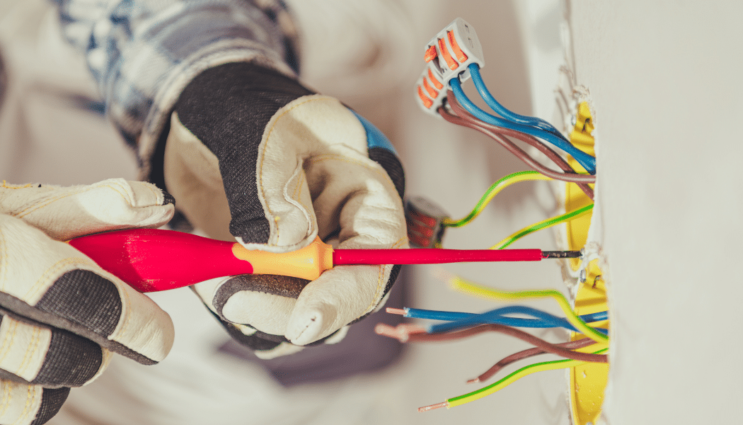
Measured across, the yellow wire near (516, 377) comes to 3 millimetres.
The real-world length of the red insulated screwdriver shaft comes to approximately 202 millimetres.
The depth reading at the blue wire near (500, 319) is 225 millimetres.
